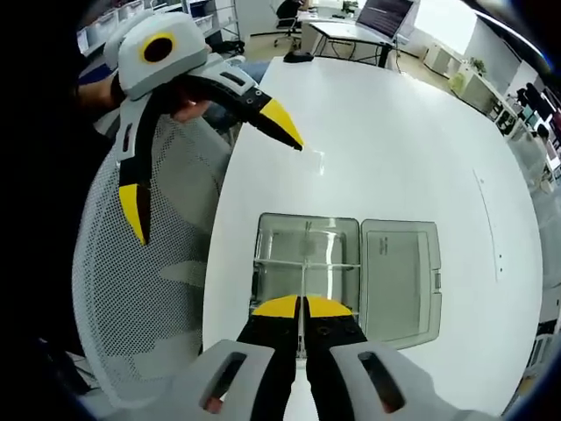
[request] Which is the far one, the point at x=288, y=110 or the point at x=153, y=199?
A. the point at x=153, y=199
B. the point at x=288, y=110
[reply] B. the point at x=288, y=110
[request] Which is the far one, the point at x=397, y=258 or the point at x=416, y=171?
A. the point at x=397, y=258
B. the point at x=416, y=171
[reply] B. the point at x=416, y=171
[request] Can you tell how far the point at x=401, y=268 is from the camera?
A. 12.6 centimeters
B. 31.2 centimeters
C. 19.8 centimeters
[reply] C. 19.8 centimeters
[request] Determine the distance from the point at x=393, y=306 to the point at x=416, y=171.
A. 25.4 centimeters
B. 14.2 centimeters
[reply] A. 25.4 centimeters
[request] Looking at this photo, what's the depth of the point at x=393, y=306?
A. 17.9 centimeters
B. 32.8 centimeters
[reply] A. 17.9 centimeters
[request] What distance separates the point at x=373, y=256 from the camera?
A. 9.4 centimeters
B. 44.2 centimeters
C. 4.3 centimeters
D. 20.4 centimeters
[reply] D. 20.4 centimeters
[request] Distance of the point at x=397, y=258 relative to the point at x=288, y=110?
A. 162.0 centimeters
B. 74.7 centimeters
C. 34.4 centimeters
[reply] C. 34.4 centimeters
